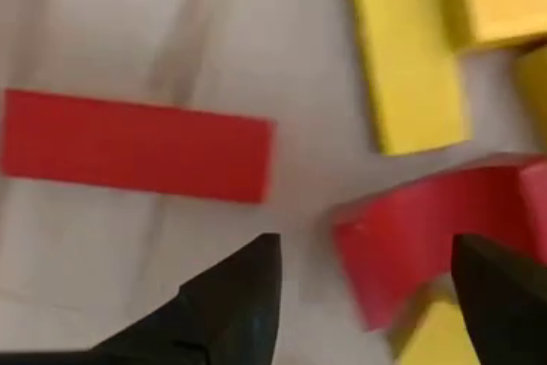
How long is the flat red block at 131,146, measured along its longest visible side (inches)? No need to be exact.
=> Probably 3 inches.
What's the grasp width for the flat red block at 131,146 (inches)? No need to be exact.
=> That'd be about 1 inch.
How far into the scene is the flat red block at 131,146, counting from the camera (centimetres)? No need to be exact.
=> 13 centimetres from the camera.
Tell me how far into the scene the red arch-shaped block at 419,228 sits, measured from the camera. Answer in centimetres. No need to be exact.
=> 13 centimetres, roughly.
